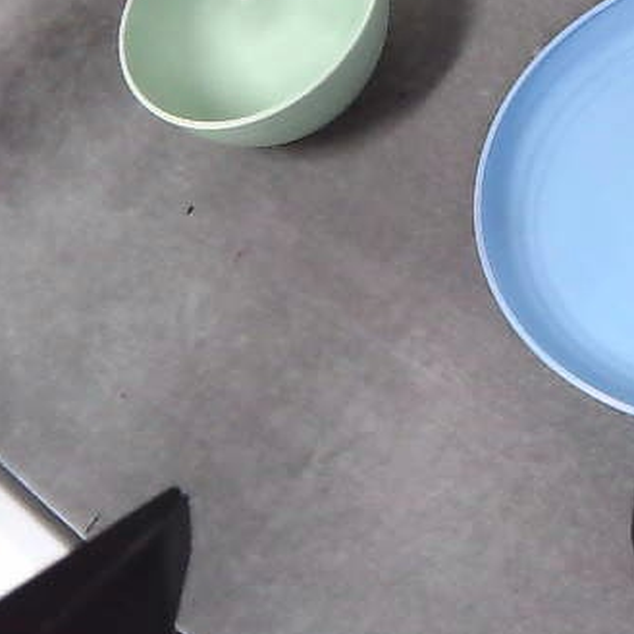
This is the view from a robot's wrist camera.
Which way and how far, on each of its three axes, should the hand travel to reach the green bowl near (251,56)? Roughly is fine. Move 84 millimeters left, 28 millimeters up and 375 millimeters forward.
